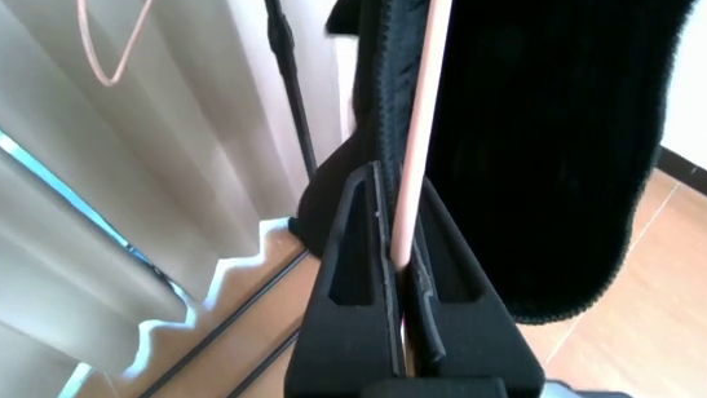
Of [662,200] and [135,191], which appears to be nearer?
[135,191]

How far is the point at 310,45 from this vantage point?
939mm

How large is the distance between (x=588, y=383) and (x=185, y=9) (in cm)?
121.9

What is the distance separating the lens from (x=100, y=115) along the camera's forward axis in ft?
2.454

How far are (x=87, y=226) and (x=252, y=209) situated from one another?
492 millimetres

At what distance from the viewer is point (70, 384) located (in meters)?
1.102

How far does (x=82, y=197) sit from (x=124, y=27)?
0.302 meters

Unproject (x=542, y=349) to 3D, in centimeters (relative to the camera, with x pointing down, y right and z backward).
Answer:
(39.3, 49.1, -109.3)

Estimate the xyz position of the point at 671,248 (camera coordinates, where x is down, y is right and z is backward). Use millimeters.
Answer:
(148, 942, -1233)

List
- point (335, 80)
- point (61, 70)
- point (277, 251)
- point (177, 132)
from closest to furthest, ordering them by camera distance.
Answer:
point (61, 70) < point (177, 132) < point (335, 80) < point (277, 251)

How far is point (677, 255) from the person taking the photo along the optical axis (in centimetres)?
122.1

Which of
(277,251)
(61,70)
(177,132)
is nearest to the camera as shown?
(61,70)

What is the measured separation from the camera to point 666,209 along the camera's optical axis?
4.293ft

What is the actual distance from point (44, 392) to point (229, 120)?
809 mm

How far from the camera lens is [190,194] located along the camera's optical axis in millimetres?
985

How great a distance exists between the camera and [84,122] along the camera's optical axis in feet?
2.350

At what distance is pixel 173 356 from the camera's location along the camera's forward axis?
1163mm

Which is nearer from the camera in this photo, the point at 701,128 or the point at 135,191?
the point at 135,191

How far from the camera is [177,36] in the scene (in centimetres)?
75.6

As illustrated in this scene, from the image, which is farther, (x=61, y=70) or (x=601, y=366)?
(x=601, y=366)

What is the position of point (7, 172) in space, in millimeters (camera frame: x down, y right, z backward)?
(-41, -529, -643)

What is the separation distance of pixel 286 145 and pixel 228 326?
543mm

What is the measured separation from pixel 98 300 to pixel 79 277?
10.7 centimetres
